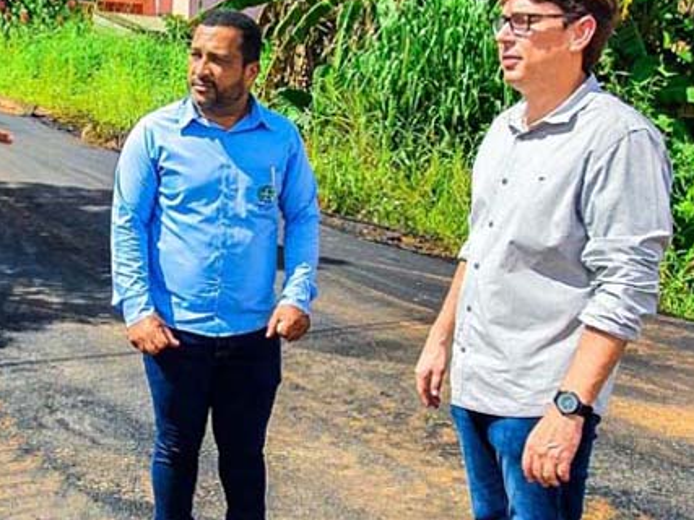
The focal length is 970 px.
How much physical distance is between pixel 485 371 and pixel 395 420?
236 cm

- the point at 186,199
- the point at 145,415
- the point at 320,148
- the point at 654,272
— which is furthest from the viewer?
the point at 320,148

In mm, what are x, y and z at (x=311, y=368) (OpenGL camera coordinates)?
(-199, -582, -5252)

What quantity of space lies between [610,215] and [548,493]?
630mm

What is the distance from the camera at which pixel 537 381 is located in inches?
88.9

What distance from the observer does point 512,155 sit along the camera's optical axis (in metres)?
2.37

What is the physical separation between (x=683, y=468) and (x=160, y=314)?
258cm

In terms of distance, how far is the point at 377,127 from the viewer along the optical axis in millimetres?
9981

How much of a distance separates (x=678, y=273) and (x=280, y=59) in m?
5.56

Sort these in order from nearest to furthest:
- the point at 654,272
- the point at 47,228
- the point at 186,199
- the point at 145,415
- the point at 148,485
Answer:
the point at 654,272 → the point at 186,199 → the point at 148,485 → the point at 145,415 → the point at 47,228

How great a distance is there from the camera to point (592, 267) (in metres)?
2.18

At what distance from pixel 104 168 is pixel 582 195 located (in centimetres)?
950

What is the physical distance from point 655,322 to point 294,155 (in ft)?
14.2

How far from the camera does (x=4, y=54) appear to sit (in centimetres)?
1974

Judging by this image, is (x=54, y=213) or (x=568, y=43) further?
(x=54, y=213)

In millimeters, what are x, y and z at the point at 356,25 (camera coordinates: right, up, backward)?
(81, 2565, -10833)

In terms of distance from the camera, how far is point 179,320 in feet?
9.32

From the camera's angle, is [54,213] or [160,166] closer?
[160,166]

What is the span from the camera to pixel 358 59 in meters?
10.3

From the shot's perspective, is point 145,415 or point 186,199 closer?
point 186,199

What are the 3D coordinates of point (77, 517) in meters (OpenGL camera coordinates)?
(-0.98, -0.94, -3.43)

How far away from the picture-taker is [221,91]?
2.80m

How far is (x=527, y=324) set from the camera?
2278 mm
